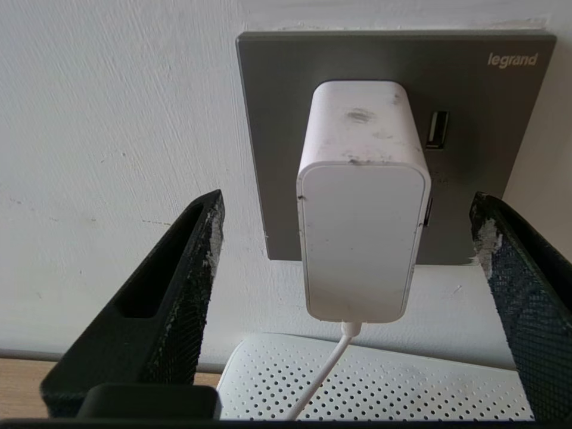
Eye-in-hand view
Pushing the router away from the dark grey wall socket: left or right, camera view?
(A) left
(B) right
(B)
If you subtract the horizontal image position of the dark grey wall socket from that of the router, measured from the left edge, is the result positive?
(A) yes
(B) no
(A)
Which wording, farther from or closer to, turns 'the white adapter is ___ the lens than the router' into a correct statement?
(A) closer to
(B) farther from
(A)
